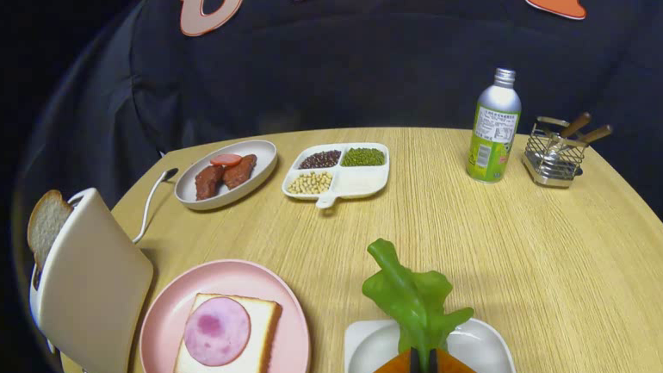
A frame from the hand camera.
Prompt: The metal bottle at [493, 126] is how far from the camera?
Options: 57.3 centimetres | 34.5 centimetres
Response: 34.5 centimetres

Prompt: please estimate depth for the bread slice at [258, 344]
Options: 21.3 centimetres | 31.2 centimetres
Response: 21.3 centimetres

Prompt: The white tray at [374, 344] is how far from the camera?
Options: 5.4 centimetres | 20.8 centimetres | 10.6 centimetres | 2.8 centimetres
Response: 20.8 centimetres

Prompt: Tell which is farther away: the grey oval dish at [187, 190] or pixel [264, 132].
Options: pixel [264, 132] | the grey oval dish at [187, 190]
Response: pixel [264, 132]

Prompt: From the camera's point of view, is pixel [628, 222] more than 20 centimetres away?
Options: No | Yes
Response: Yes

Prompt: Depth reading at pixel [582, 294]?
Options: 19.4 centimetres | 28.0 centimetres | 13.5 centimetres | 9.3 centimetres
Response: 19.4 centimetres

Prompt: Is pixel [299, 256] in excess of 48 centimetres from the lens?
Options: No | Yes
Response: No

